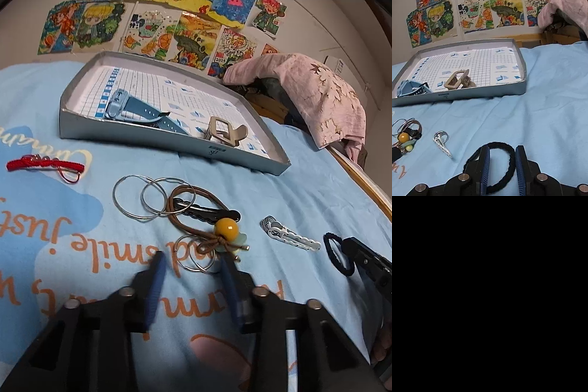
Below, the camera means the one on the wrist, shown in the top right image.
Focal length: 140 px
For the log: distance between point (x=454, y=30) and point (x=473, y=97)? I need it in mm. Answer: approx 1082 mm
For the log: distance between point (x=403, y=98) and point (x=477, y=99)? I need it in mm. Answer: approx 175 mm
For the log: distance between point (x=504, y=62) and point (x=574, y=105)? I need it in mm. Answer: approx 260 mm
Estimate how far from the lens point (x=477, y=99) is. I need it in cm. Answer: About 27.9 cm from the camera.
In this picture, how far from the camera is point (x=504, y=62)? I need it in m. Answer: It's roughly 0.380 m from the lens.
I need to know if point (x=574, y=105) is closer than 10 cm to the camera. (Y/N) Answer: N
